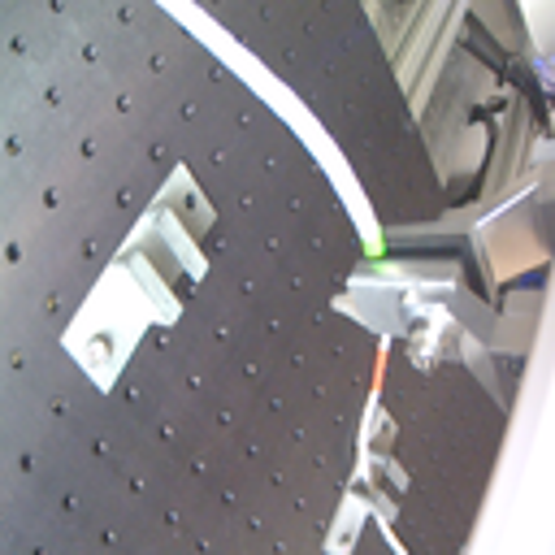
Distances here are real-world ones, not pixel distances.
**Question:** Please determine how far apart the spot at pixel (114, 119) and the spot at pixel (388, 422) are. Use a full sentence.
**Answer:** The distance separating the spot at pixel (114, 119) and the spot at pixel (388, 422) is roughly 237 mm.

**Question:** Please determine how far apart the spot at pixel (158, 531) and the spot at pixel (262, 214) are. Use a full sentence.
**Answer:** The distance separating the spot at pixel (158, 531) and the spot at pixel (262, 214) is roughly 140 mm.

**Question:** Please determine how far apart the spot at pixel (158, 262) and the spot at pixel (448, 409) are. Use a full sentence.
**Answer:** The distance separating the spot at pixel (158, 262) and the spot at pixel (448, 409) is roughly 278 mm.

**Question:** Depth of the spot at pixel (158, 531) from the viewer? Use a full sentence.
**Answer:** The spot at pixel (158, 531) is at a depth of 217 mm.

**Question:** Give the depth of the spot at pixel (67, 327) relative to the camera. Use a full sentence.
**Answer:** Measured from the camera, the spot at pixel (67, 327) is 191 mm away.

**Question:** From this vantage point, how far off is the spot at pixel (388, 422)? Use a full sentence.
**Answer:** The z-distance from the camera to the spot at pixel (388, 422) is 321 mm.

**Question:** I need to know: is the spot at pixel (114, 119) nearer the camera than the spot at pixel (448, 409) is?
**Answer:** yes

